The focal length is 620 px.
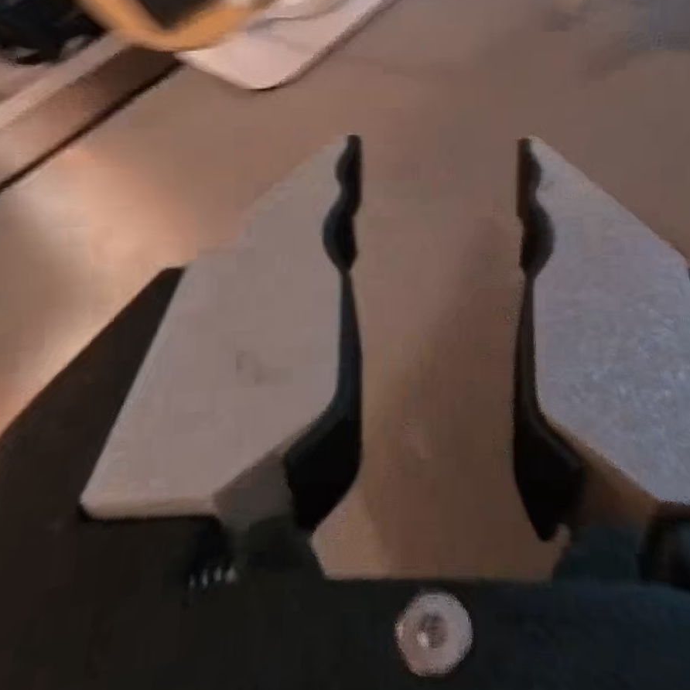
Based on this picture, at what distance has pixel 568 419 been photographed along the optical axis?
2.83 inches

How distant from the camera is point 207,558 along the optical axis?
2.85 inches

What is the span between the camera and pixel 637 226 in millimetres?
94

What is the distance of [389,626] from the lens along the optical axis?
0.057 m

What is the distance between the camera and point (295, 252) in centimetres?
9.7

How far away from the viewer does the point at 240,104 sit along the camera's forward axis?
44.8cm

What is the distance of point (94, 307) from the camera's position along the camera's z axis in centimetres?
38.9

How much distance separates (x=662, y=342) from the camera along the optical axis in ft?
0.254
